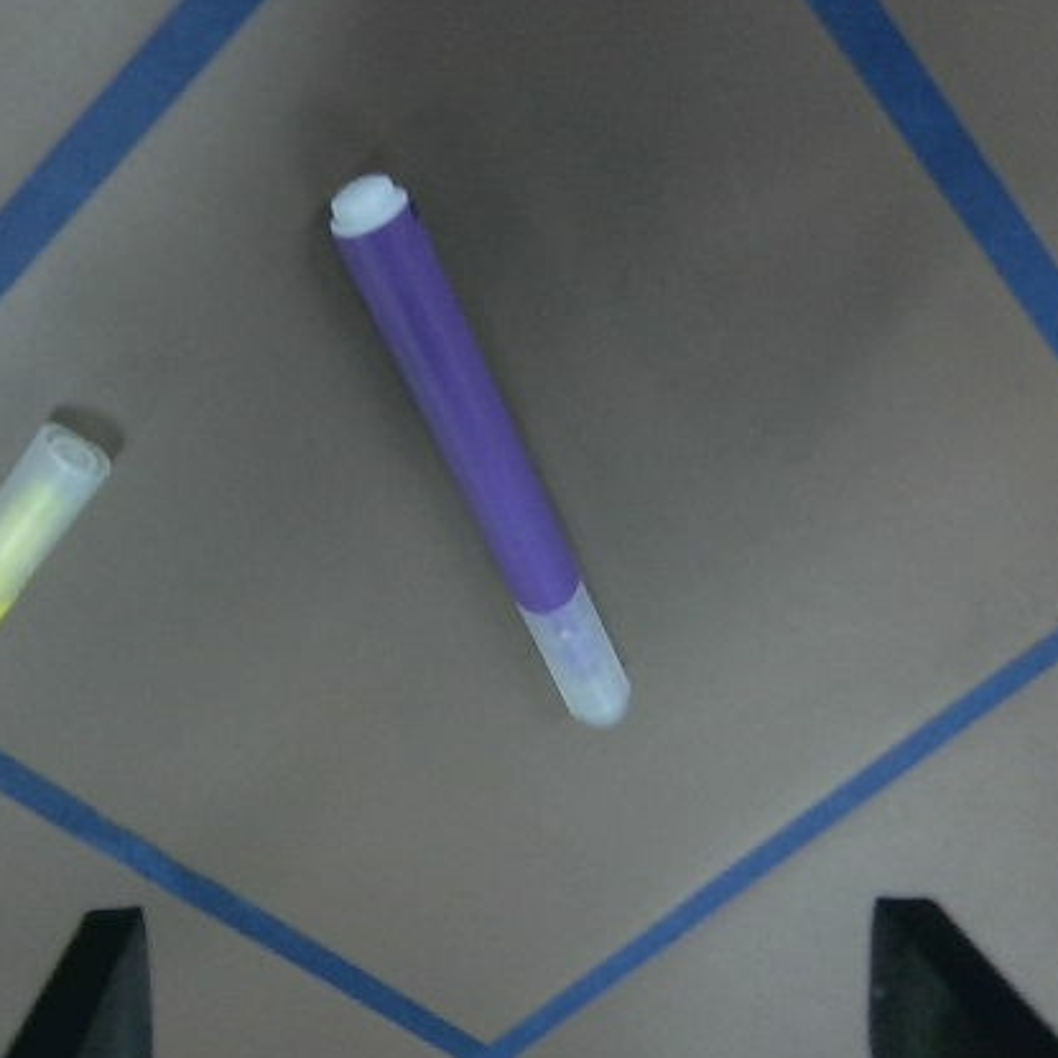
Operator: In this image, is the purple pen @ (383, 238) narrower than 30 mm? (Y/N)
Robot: Y
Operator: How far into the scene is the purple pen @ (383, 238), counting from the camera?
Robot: The camera is 212 mm from the purple pen @ (383, 238).
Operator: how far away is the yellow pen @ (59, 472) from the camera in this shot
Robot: 227 mm, roughly.
